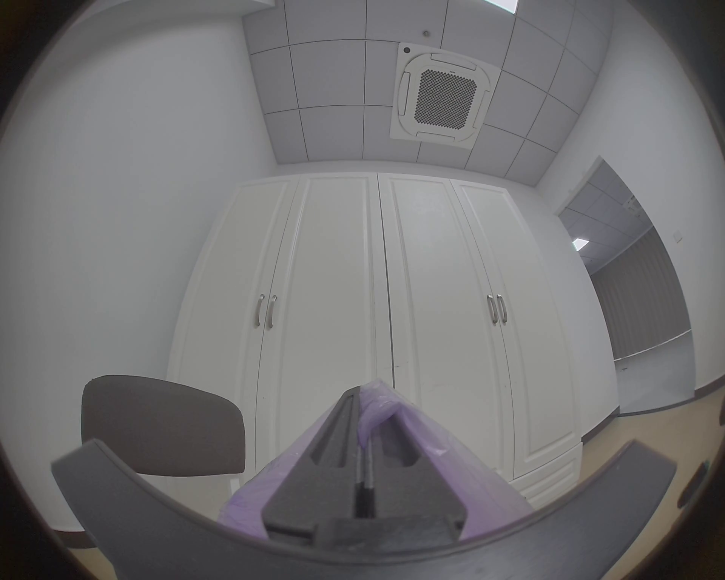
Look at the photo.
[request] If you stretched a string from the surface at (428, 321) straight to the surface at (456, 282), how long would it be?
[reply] 191 mm
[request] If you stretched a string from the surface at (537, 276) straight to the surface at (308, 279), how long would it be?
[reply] 967 mm
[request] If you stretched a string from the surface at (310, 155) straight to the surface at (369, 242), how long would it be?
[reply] 1827 mm
